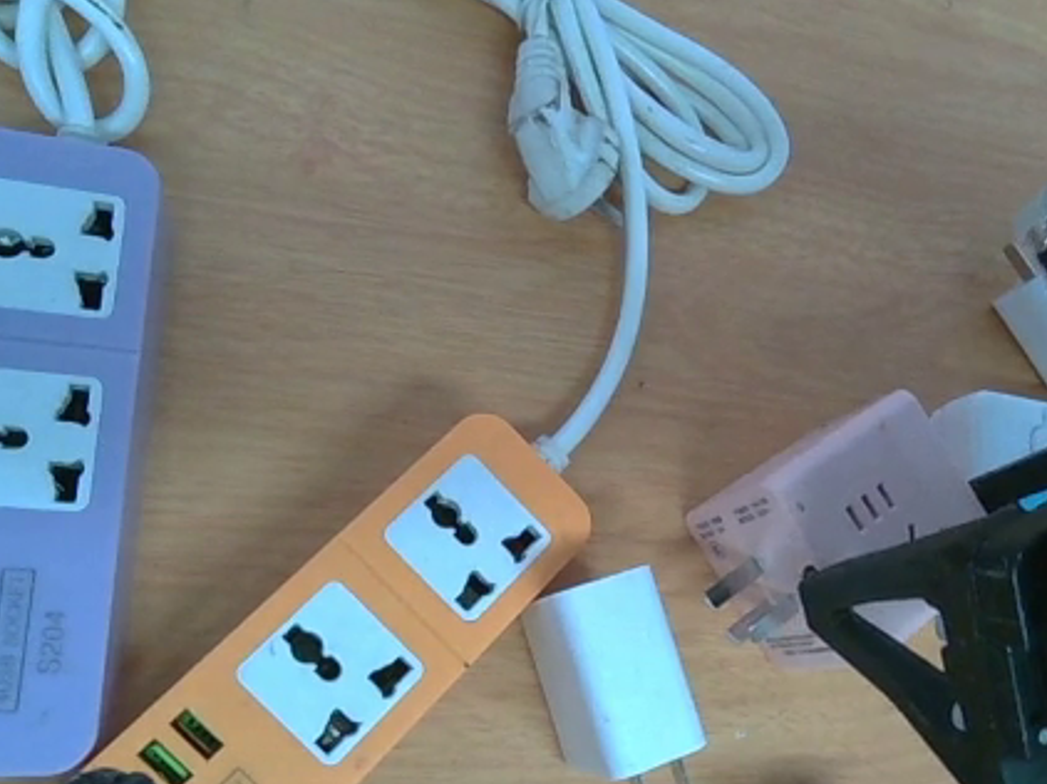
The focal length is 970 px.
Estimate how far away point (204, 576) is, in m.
0.266
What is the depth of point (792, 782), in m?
0.310
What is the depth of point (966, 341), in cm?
37.2
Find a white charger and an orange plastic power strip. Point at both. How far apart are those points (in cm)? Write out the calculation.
White charger: pixel (601, 636), depth ~ 24.9 cm
Orange plastic power strip: pixel (254, 748), depth ~ 23.3 cm
Offset across the image ~ 8.7 cm
Depth offset = 24.9 - 23.3 = 1.6 cm
Total distance = sqrt(offset across the image**2 + depth offset**2) = sqrt(8.7**2 + 1.6**2) = 8.8 cm
